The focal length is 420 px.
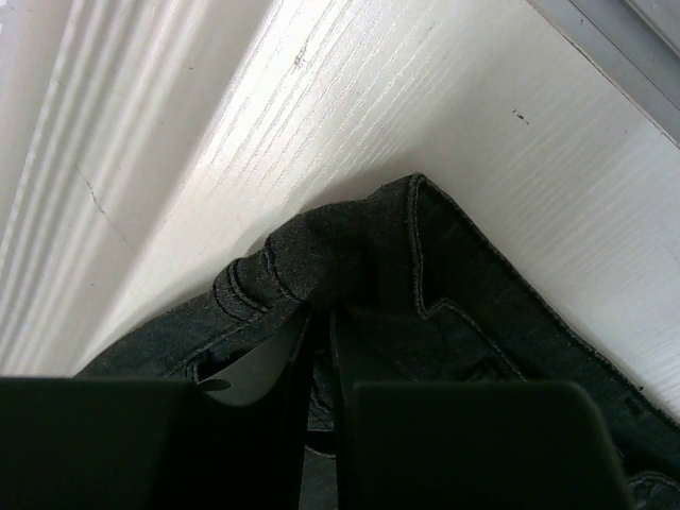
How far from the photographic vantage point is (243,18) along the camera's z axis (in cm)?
12.0

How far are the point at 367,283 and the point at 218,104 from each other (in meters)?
0.078

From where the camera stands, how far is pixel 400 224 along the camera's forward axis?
13.7cm

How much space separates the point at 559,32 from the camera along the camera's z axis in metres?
0.112

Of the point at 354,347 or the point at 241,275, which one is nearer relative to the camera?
the point at 354,347

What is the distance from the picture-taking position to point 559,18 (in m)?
0.110

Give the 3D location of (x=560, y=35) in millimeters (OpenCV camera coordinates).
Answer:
(60, -63, 112)

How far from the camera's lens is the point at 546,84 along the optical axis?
118mm

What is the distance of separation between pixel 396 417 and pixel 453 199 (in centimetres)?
11.3

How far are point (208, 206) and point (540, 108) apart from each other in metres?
0.117

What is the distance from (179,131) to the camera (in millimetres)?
141

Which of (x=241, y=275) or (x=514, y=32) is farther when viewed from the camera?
(x=241, y=275)

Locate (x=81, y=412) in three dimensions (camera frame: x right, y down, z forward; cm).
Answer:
(-2.0, 1.1, 3.1)

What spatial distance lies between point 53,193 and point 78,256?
29 mm

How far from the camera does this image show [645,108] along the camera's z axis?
119mm

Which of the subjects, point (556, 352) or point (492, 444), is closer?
point (492, 444)

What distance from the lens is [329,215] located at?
0.141 meters

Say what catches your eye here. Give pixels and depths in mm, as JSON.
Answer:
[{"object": "metal rail", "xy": [626, 41], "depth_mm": 113}, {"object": "waistband", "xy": [446, 298], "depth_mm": 149}]
